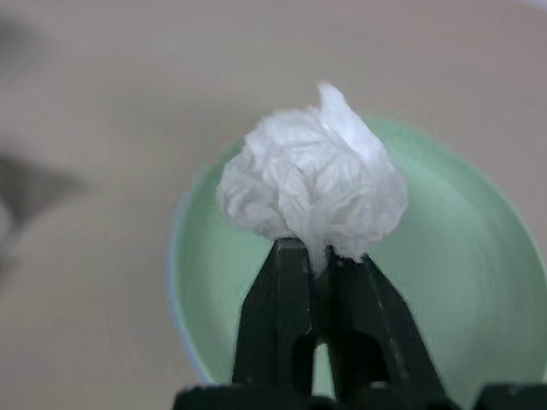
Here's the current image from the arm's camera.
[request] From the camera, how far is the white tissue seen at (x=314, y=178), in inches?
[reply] The camera is 3.5 in from the white tissue seen at (x=314, y=178).
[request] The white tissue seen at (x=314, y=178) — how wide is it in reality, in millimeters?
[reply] Around 44 mm across.
